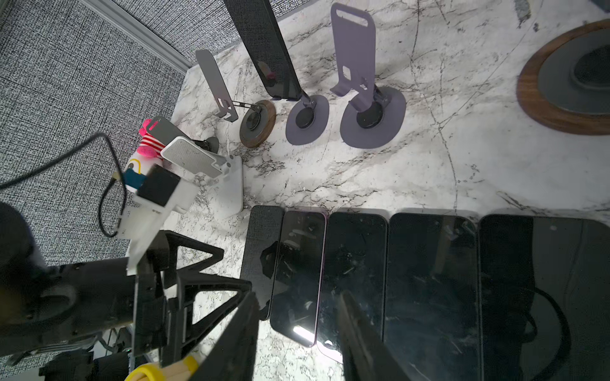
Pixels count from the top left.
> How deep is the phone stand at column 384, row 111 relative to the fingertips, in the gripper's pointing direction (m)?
Approx. 0.215 m.
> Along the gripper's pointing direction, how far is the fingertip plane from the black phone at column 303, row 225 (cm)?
Still 16.9 cm.
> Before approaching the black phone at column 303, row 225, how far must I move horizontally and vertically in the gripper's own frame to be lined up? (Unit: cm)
You'd move 1.3 cm right and 8.8 cm down.
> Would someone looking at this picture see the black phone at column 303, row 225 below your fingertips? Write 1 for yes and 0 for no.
0.
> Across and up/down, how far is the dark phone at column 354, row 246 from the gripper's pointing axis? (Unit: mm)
Move 68 mm right and 80 mm down.
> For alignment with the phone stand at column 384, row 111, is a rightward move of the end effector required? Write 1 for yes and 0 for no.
1
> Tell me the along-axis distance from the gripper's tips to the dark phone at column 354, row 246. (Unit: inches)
Looks like 4.8 in.
